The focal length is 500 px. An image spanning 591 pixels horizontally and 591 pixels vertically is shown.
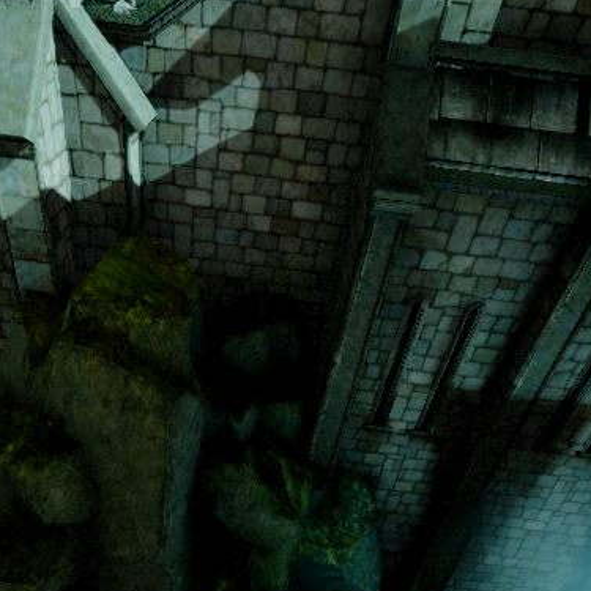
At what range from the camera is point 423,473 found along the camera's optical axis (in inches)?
425

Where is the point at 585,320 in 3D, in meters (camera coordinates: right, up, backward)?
(4.77, -0.48, -8.89)

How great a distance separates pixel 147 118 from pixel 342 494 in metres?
8.00

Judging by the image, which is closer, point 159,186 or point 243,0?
point 243,0

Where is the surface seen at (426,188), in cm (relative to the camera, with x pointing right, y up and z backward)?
(184, 150, -773)

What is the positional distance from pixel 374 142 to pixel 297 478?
17.7 ft

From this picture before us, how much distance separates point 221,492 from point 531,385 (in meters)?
5.55

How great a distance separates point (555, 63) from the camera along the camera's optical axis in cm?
750

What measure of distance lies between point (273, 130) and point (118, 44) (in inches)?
101

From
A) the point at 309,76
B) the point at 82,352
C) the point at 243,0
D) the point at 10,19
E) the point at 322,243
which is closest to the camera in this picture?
the point at 82,352

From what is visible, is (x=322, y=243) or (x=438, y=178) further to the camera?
(x=322, y=243)

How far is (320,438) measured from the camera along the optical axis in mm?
9557

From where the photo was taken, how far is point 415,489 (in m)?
11.0

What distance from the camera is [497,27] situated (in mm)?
7679

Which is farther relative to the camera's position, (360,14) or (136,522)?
(360,14)

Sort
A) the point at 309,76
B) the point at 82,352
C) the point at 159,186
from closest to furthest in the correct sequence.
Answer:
the point at 82,352 < the point at 309,76 < the point at 159,186

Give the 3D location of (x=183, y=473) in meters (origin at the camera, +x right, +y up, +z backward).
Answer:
(-1.53, -2.42, -6.49)

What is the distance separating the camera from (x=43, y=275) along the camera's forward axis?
7.57 m

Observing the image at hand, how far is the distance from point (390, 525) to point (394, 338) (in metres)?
5.18

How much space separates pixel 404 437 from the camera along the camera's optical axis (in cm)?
1028

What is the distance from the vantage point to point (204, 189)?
8.73m

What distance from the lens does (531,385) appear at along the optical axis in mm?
8881

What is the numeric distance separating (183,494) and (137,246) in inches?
144
